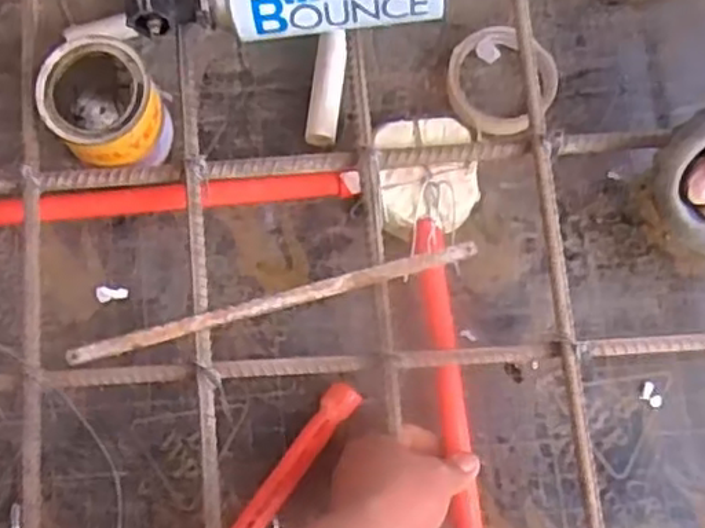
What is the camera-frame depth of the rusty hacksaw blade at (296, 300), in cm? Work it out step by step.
Edge pixels: (66, 360), (475, 249)
Actual size across the line of sight ≈ 31.4 cm
Apparent size = √((475 - 66)² + (360 - 249)²) = 424 px
Focal length ≈ 830 px
Depth = focal length × actual size / apparent size = 830 × 31.4 / 424 = 61.5 cm
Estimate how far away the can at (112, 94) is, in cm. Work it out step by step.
Edge pixels: (34, 101), (167, 101)
Actual size across the line of sight ≈ 10.6 cm
Apparent size = 167 - 34 = 133 px
Depth = focal length × actual size / apparent size = 830 × 10.6 / 133 = 66.2 cm
